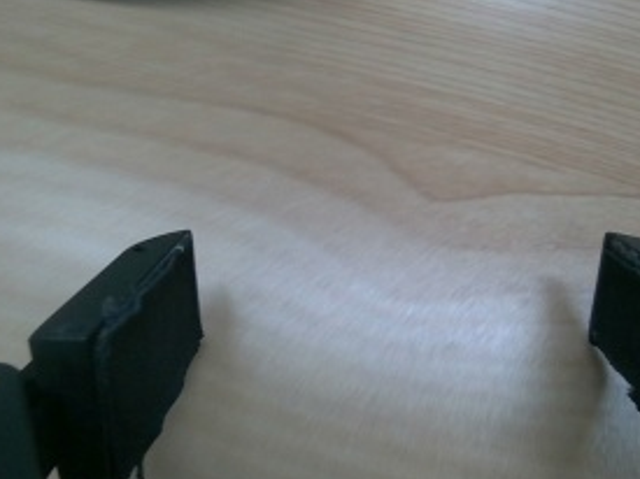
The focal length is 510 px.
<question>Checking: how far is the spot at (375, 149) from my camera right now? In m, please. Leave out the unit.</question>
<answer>0.121</answer>
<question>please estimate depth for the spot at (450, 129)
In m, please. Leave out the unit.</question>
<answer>0.122</answer>
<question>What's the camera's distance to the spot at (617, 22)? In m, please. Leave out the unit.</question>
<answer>0.133</answer>
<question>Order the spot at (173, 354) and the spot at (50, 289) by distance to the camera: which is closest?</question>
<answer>spot at (173, 354)</answer>
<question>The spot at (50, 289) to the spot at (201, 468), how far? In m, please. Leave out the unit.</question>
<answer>0.050</answer>
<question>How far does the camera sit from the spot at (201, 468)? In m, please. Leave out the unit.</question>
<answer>0.097</answer>
